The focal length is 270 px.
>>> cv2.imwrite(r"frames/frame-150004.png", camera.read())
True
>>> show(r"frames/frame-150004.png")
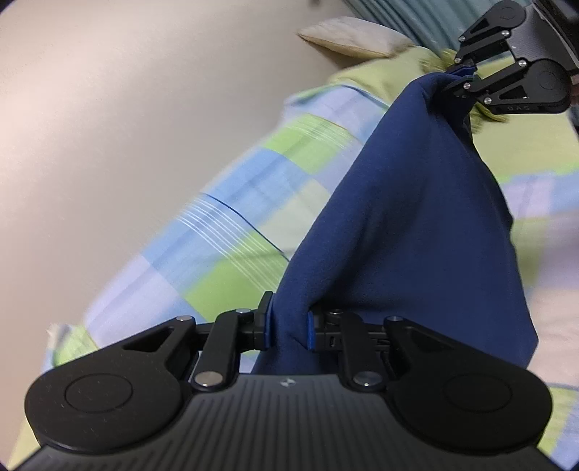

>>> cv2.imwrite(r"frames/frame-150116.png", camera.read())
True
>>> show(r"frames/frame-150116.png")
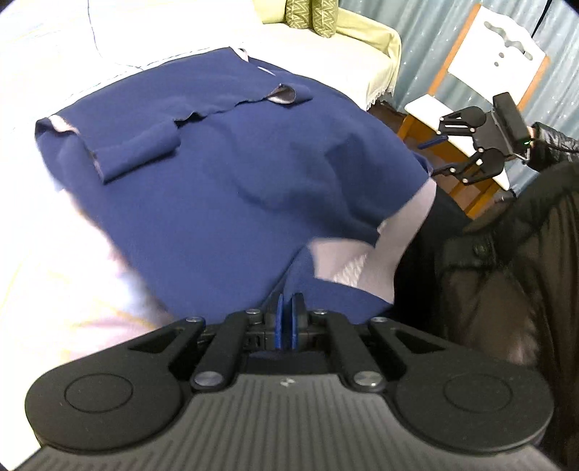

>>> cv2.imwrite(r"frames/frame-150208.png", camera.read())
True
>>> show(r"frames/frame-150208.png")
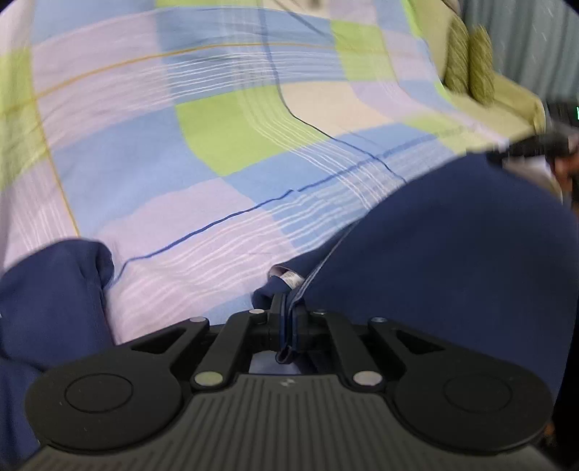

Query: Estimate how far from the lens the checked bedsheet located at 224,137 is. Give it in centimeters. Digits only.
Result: 33.3
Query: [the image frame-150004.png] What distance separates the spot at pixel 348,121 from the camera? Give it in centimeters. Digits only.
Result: 59.0
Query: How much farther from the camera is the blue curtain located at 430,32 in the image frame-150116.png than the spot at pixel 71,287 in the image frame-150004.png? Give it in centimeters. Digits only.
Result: 65.2
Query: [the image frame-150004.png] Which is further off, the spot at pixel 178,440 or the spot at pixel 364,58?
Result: spot at pixel 364,58
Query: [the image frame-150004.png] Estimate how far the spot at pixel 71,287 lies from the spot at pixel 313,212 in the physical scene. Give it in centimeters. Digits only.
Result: 60.9
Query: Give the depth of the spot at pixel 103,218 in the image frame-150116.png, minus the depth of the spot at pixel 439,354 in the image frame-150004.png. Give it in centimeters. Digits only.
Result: 12.0
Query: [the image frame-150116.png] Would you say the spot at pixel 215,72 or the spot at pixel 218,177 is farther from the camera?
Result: spot at pixel 215,72
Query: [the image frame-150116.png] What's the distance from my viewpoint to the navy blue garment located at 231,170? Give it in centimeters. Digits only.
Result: 25.3
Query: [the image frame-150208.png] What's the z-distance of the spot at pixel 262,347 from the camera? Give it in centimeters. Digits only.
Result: 9.7
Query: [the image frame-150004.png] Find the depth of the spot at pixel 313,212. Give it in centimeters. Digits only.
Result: 49.9
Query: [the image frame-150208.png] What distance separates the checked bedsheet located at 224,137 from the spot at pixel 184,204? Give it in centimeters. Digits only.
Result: 13.4
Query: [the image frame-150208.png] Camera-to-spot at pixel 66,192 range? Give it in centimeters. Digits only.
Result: 22.7
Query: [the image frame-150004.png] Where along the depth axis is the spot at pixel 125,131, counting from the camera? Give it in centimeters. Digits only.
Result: 58.9
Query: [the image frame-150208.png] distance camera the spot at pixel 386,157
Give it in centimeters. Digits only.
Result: 32.8
